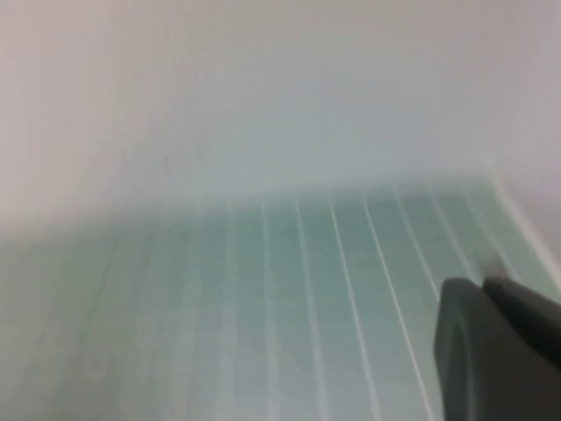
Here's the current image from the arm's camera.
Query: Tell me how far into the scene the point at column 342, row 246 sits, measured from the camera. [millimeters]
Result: 599mm.
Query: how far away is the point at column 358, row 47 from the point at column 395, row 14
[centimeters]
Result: 4.6cm.
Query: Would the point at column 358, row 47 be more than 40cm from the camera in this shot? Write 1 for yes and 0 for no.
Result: 1
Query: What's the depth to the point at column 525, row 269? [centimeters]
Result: 55.2cm.
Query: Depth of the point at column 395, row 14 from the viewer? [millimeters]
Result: 505mm.
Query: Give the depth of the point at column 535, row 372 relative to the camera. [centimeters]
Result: 7.7cm.
